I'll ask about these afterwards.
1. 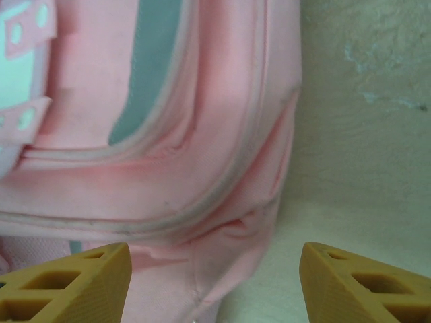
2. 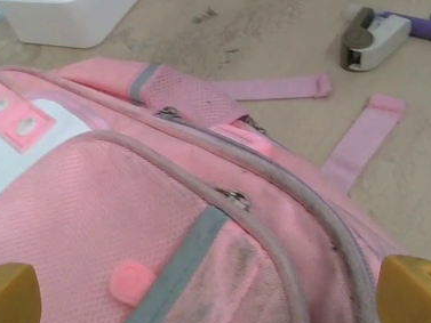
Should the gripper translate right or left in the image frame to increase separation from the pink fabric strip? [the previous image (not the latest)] Right.
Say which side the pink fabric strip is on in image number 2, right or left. Right.
